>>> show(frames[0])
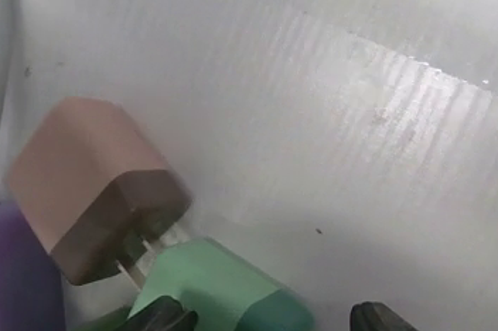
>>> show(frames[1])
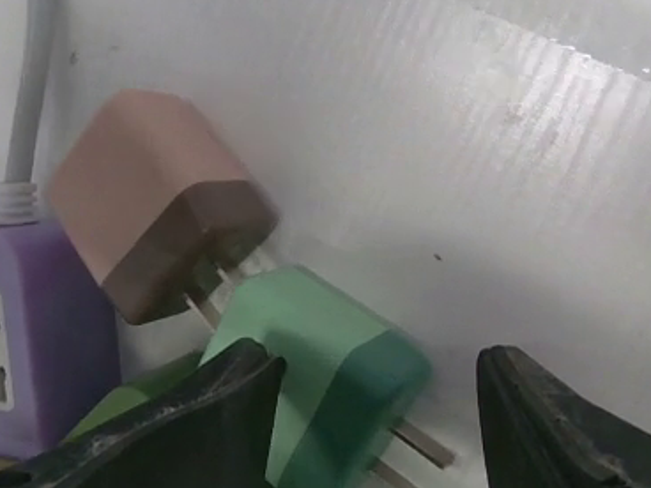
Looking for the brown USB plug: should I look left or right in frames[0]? left
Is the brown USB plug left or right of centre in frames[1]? left
